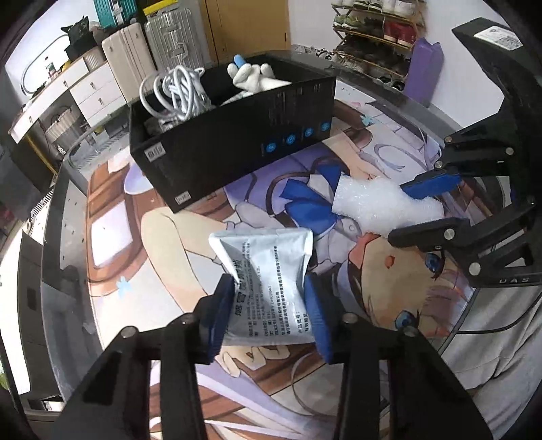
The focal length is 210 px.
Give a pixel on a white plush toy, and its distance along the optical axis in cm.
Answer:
[254,74], 17.4 cm

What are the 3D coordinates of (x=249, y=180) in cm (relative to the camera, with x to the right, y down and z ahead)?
(-1.8, -4.0, 18.1)

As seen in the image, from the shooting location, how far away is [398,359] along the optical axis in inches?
2.13

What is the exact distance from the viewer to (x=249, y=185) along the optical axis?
0.177 metres

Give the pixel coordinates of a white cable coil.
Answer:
[179,88]

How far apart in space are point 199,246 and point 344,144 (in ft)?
0.567

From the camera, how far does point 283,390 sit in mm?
98

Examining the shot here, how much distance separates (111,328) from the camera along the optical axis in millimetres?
119

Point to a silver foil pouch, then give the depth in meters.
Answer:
[271,270], 0.128 meters

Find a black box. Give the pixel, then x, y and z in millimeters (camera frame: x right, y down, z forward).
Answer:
[236,145], at (-25, -62, 151)

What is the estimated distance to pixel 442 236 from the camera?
0.091 meters

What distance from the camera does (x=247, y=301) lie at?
0.116 meters

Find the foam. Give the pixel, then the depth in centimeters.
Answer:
(379, 206), 13.1 centimeters

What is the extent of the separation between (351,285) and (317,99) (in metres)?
0.152

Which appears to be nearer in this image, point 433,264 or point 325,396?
point 325,396

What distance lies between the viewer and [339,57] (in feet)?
4.036

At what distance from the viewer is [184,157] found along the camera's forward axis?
5.21 inches

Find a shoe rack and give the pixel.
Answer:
(372, 37)

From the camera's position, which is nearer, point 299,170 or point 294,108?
point 294,108

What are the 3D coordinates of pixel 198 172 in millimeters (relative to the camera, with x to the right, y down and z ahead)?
(-55, -41, 151)

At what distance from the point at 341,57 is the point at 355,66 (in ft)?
0.478

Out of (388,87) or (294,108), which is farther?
(388,87)

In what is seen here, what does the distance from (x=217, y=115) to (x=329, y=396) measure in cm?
19.5
